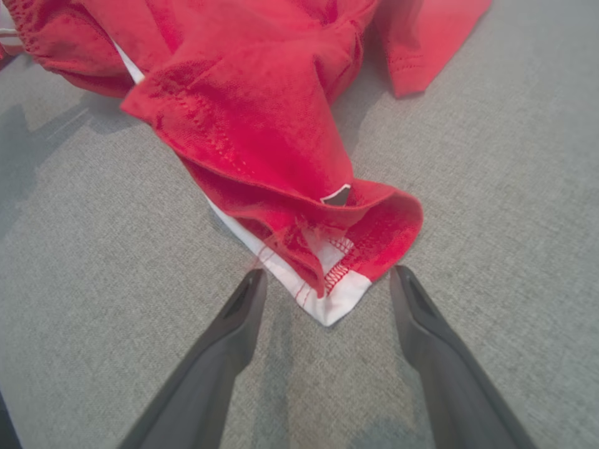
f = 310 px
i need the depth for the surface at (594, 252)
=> 11.1 centimetres
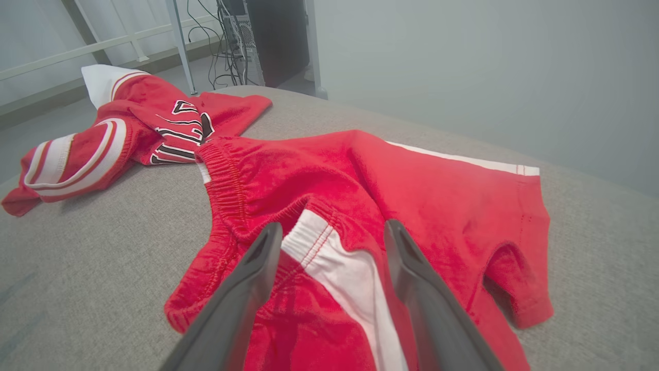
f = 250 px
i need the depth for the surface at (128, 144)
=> 23.9 centimetres
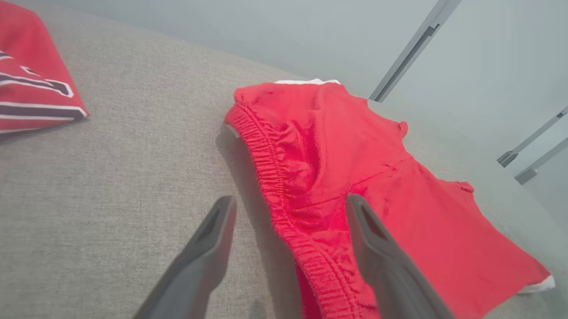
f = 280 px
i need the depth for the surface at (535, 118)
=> 108.0 centimetres
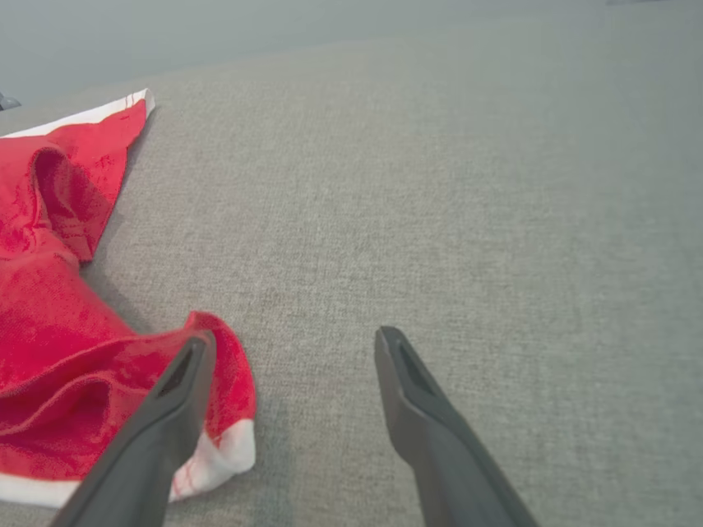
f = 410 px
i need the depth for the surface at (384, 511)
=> 11.1 centimetres
